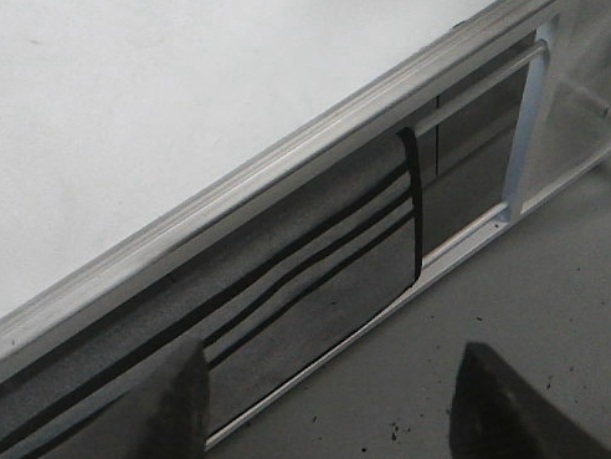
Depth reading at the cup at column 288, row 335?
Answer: No cup in view.
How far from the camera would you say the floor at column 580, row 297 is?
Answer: 42.7 in.
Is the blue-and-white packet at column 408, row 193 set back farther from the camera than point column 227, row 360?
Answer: Blue-and-white packet not visible.
